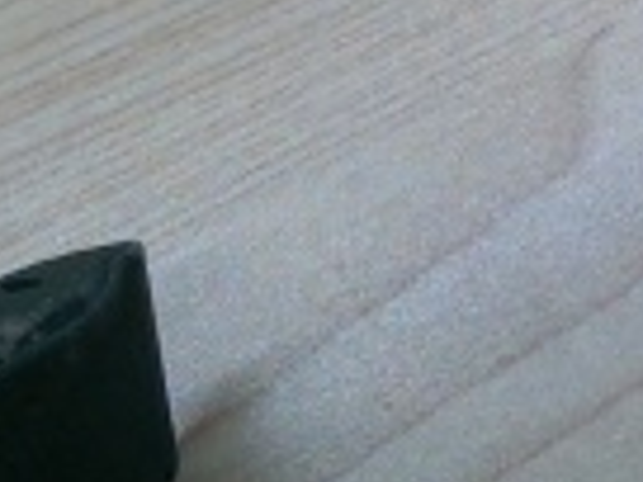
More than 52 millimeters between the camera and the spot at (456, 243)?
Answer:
Yes.
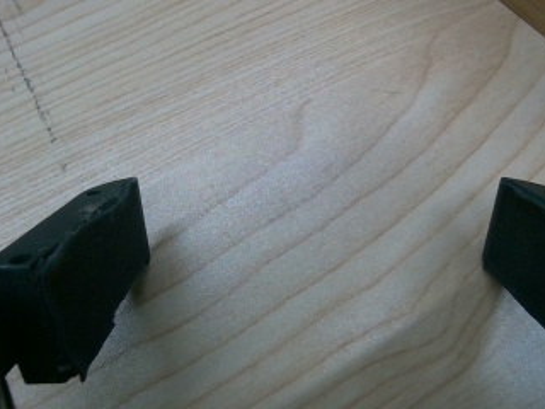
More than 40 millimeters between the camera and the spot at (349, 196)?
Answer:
Yes.
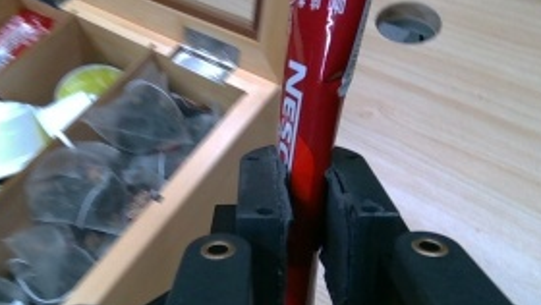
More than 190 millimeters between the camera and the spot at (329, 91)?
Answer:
No.
